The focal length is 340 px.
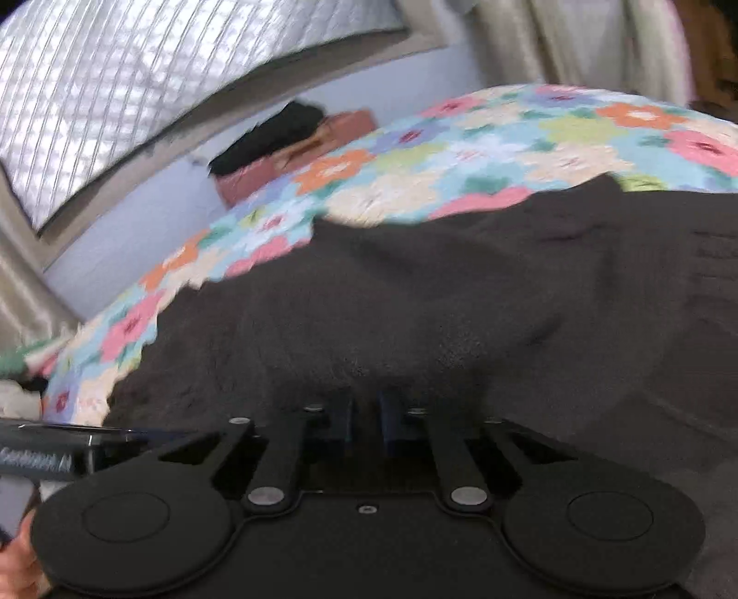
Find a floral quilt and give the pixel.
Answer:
[485,152]

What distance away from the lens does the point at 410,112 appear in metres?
1.094

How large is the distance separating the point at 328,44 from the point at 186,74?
1.486 feet

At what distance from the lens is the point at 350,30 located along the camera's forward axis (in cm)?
78.9

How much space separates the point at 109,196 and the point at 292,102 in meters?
0.652

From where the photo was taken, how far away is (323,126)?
80.0cm

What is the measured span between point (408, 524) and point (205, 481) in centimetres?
4.2

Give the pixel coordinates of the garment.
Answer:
(461, 323)

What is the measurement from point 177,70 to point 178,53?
0.060 metres

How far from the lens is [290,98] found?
911mm

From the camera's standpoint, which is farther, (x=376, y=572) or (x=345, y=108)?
(x=345, y=108)

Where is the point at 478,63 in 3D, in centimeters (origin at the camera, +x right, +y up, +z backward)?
(47.6, 108.6, -109.6)

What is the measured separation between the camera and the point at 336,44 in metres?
0.853

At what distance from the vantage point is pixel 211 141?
88.3 cm

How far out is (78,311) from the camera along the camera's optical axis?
34.49 inches

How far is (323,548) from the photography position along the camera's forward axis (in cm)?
4.7

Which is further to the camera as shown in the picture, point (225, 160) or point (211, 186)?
point (211, 186)

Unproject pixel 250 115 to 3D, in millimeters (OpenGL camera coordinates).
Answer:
(-360, 637, -893)

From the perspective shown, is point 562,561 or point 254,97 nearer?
point 562,561
